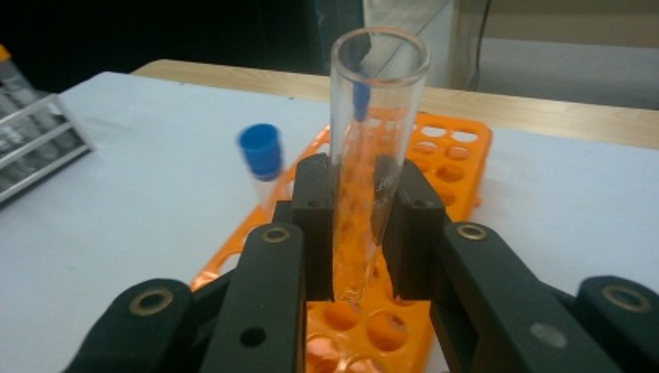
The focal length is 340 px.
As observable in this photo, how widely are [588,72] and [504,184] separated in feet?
6.031

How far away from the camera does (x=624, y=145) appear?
0.285 metres

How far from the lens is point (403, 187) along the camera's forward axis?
86 millimetres

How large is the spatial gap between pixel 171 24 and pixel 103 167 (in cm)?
83.5

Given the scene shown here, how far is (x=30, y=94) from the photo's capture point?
0.337 meters

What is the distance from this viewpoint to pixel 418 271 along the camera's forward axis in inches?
3.27

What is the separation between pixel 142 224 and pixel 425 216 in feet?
0.936

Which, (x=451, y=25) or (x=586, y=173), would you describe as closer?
(x=586, y=173)

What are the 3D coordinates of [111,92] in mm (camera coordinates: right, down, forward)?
(-335, -144, 516)

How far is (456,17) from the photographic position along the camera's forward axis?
4.373 feet

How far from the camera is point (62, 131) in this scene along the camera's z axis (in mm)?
370

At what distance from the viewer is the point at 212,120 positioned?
16.17 inches

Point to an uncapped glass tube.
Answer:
[370,156]

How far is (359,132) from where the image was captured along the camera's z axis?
0.213 ft

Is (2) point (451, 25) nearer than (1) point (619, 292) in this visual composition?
No

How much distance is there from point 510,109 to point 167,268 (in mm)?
378

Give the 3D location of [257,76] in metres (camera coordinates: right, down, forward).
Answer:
(-0.114, -0.174, 0.536)

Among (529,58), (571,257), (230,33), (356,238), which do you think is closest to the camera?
(356,238)
